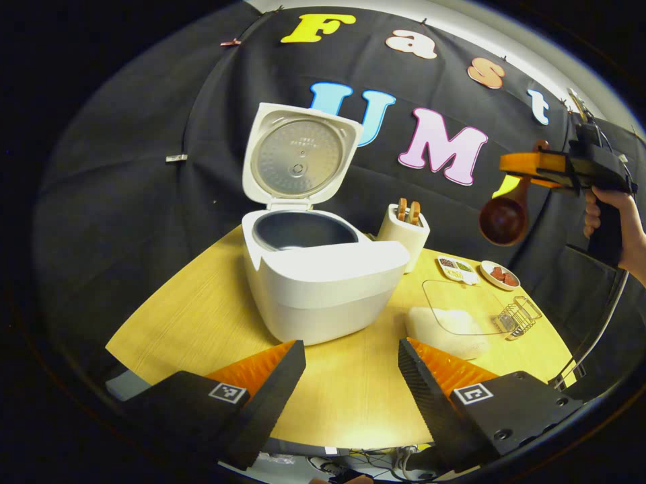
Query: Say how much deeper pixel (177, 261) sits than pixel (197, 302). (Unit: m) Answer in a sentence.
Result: Along the optical axis, pixel (177, 261) lies beyond pixel (197, 302) by 0.46 m.
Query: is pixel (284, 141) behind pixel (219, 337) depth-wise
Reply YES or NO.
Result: YES.
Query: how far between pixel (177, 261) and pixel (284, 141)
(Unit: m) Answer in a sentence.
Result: Measured point to point, pixel (177, 261) and pixel (284, 141) are 0.81 m apart.
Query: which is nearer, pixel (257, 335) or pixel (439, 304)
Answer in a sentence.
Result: Comparing pixel (257, 335) with pixel (439, 304), the nearer to the camera is pixel (257, 335).
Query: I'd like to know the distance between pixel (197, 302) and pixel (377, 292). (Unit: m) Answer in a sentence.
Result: A string stretched from pixel (197, 302) to pixel (377, 292) would measure 0.35 m.
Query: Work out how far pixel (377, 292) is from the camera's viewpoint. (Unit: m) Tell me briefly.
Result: The camera is separated from pixel (377, 292) by 0.29 m.
